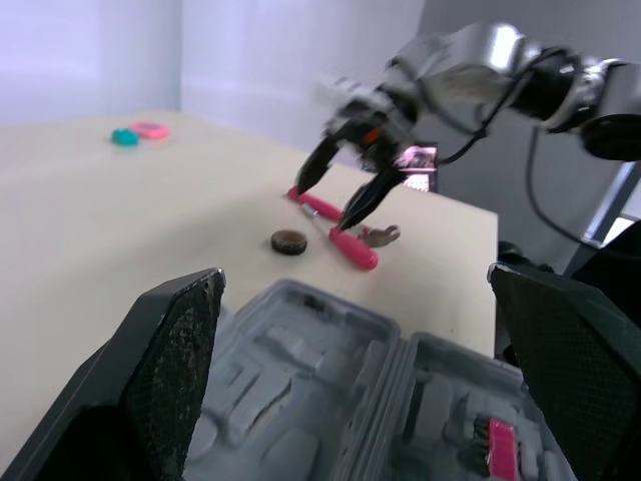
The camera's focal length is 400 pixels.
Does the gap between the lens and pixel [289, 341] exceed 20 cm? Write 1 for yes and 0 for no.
1
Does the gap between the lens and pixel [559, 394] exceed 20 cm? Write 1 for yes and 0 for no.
0
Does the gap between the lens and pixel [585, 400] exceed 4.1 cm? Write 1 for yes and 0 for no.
1
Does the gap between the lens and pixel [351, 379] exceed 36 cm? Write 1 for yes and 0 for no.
0
